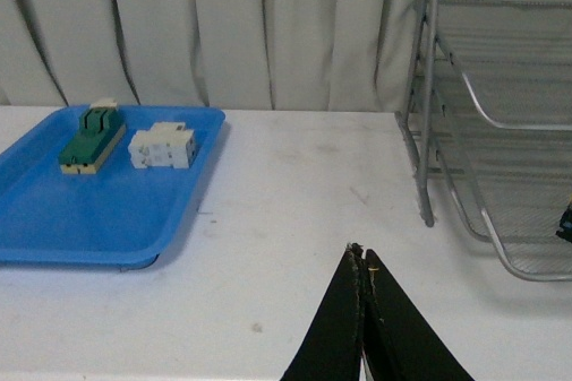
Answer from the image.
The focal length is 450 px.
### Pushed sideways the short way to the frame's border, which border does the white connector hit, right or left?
left

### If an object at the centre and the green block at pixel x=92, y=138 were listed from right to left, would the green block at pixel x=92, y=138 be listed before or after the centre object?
after

